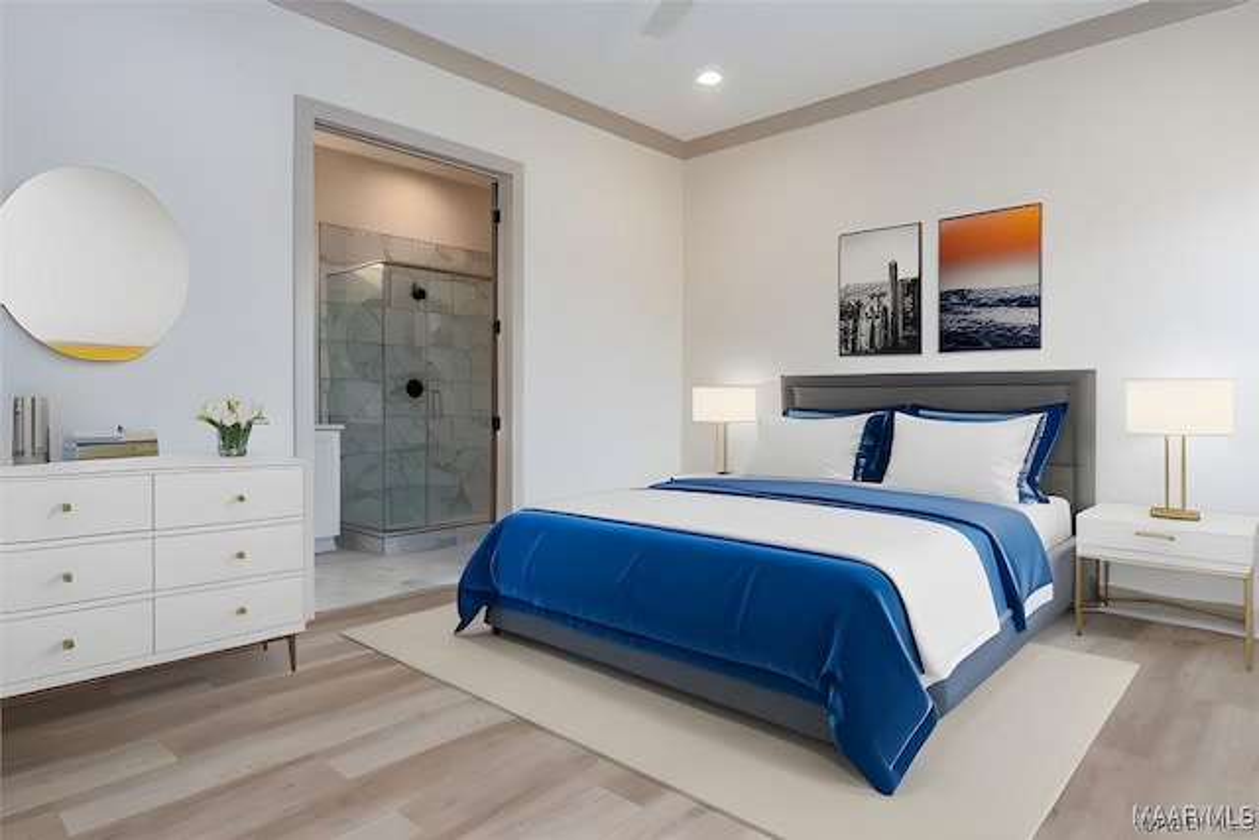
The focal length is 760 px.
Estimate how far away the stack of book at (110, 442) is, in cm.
277.9
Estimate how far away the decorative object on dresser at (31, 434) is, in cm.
265.6
